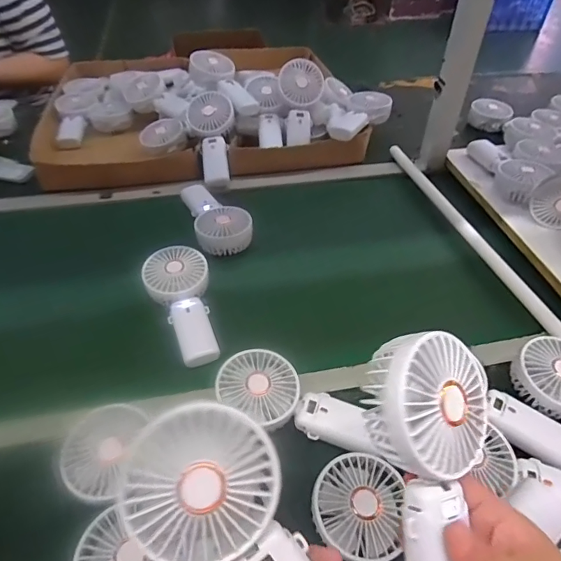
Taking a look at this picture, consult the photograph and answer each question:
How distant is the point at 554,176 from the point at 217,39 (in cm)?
135.8

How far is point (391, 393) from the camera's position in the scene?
0.255 m

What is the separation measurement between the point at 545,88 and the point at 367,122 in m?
0.666

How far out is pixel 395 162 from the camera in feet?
2.782

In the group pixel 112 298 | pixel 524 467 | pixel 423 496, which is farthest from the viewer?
pixel 112 298

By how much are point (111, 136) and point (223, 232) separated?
43.6cm

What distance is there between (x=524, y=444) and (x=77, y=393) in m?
0.637

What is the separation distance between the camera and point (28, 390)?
671 millimetres

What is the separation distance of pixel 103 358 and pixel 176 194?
31.2 centimetres

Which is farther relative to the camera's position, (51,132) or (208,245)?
(51,132)

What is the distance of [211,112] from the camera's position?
800 mm

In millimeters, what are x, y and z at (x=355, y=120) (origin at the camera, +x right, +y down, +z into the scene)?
(140, -299, 812)

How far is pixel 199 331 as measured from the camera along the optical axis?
1.801 ft

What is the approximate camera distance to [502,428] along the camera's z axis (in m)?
0.444

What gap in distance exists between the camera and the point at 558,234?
628 millimetres

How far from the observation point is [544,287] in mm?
598

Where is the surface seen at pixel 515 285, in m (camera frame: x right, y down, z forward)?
(0.323, 0.006, 0.599)

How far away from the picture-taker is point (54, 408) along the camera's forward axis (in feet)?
2.248

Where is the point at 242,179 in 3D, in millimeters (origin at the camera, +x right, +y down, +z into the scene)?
(-70, -186, 803)

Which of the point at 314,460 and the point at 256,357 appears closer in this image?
the point at 314,460

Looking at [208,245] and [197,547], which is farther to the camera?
[208,245]

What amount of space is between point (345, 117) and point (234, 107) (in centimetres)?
21.0

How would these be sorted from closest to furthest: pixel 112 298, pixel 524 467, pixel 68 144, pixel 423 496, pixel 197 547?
pixel 197 547
pixel 423 496
pixel 524 467
pixel 112 298
pixel 68 144
